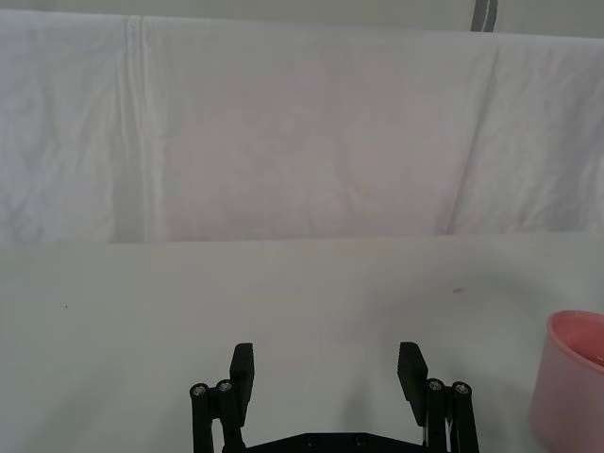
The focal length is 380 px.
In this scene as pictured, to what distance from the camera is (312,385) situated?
33.0cm

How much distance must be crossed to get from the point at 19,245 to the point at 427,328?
601mm

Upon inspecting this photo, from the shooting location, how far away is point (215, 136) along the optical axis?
548mm

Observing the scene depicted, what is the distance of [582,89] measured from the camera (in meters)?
0.591

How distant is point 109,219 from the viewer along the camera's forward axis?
585 millimetres

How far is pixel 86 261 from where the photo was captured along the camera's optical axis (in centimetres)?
50.0

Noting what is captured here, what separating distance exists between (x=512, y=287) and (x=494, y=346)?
135mm

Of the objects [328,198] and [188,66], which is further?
[328,198]

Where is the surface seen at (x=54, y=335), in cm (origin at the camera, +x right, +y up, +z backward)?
(-25.4, -11.0, -37.6)

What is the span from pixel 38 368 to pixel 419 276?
430mm

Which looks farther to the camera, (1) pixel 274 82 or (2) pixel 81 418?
(1) pixel 274 82

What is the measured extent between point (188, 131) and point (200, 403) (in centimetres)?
46.3

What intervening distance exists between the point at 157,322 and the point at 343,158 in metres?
0.358

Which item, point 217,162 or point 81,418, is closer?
point 81,418

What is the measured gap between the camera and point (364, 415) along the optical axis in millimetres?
307

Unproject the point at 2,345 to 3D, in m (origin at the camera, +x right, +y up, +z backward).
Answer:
(-0.295, -0.116, -0.362)

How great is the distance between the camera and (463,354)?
0.372 metres

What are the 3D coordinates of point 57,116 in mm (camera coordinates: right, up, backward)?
(-340, 151, -508)

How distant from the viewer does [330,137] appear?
572mm

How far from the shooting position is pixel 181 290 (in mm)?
453

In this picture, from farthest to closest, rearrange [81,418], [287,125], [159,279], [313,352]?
[287,125] → [159,279] → [313,352] → [81,418]

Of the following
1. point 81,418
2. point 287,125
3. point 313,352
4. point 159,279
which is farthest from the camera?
point 287,125

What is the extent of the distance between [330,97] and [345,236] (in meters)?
0.234
